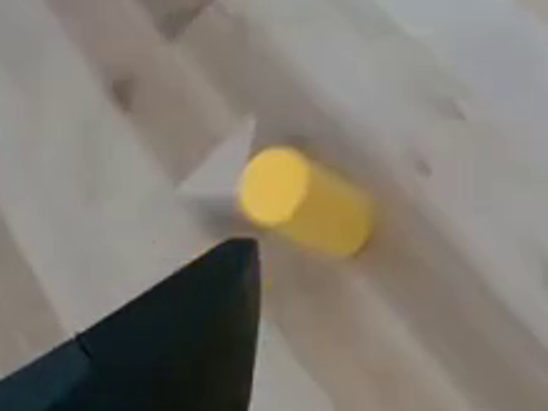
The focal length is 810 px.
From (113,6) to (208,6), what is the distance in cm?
6.8

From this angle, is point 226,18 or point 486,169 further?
point 226,18

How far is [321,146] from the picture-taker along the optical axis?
37.3cm

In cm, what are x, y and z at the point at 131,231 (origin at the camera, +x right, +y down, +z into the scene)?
(-7.0, 1.2, 41.7)

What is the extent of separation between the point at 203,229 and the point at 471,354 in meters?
0.14

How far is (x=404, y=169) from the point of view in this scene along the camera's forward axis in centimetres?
35.0

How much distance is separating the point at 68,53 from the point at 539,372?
12.45 inches

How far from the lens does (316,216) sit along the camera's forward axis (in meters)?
0.31

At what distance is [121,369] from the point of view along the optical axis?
72 mm

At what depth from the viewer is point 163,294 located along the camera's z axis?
0.09 meters

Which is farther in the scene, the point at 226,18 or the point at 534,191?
the point at 226,18

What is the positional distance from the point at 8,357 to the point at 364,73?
23.0cm

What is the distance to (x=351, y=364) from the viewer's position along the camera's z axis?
339 millimetres

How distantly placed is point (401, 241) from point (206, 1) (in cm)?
17.9

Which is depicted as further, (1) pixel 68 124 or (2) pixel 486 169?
(1) pixel 68 124

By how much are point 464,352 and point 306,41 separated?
6.60 inches

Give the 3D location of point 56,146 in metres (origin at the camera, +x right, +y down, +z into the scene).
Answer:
(-0.118, -0.033, 0.460)

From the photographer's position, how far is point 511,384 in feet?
1.00

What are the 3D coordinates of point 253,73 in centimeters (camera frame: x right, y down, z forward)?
(-0.9, -6.6, 40.5)

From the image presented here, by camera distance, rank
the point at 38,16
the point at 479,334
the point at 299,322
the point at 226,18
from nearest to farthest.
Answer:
the point at 479,334 → the point at 299,322 → the point at 226,18 → the point at 38,16

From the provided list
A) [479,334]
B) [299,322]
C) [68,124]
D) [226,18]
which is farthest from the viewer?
[68,124]

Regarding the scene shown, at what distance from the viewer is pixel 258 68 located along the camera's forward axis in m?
0.40

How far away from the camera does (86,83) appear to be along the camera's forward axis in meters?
0.46
